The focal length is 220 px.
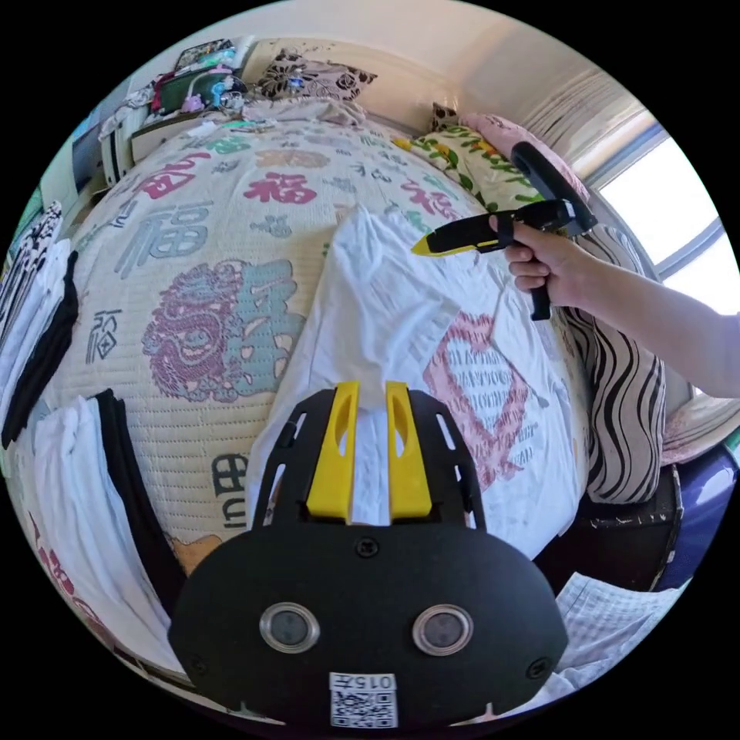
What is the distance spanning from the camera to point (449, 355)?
12.62 inches

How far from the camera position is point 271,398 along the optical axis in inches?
8.35

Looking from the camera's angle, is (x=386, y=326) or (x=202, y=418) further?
(x=386, y=326)

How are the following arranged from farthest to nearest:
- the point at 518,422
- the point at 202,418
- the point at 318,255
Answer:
the point at 518,422 → the point at 318,255 → the point at 202,418

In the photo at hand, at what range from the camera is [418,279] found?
349mm

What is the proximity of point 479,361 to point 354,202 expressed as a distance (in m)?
0.41

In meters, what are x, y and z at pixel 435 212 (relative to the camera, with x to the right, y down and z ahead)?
(0.171, -0.459, 0.482)

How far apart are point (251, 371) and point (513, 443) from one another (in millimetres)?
423

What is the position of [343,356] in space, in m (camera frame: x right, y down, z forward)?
(-0.036, -0.026, 0.257)

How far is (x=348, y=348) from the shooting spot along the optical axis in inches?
10.36

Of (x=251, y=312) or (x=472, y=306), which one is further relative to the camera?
(x=472, y=306)

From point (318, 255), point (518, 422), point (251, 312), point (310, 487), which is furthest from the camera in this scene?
point (518, 422)

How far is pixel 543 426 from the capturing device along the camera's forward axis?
1.276ft

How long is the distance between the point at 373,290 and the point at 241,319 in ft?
0.61

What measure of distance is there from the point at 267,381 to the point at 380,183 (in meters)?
0.59

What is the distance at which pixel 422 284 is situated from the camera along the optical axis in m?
0.35

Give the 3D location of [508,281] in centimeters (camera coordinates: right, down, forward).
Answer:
(39.4, -28.1, 52.3)

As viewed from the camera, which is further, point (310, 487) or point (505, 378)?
point (505, 378)

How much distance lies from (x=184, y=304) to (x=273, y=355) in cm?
14.2

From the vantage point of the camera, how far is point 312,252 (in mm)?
287

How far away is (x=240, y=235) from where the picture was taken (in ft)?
0.82

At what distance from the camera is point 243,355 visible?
0.691 feet

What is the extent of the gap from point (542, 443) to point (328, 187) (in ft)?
2.38
